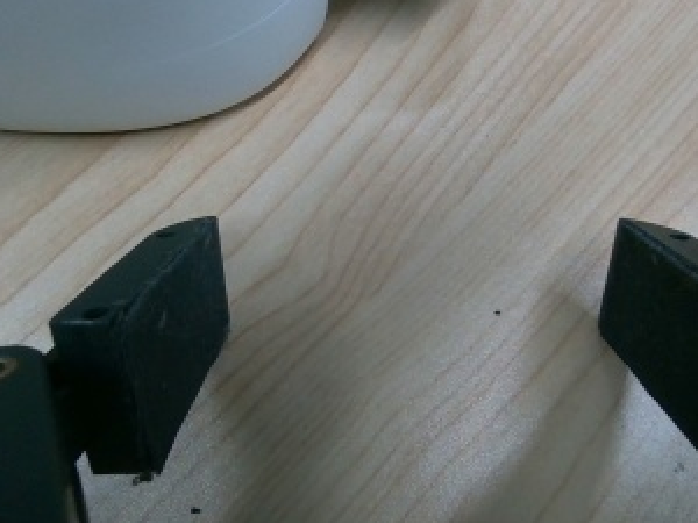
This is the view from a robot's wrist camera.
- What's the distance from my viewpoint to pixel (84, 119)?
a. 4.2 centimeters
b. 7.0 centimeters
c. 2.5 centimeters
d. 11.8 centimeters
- d
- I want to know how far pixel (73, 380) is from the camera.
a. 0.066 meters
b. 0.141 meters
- a
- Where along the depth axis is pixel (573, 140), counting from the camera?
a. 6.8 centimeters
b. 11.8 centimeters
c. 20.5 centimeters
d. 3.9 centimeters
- b
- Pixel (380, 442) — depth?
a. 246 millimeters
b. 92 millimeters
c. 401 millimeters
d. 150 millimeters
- b
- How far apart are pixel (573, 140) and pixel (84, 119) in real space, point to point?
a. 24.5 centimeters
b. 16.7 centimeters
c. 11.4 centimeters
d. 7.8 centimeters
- c
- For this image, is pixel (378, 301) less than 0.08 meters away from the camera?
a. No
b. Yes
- a
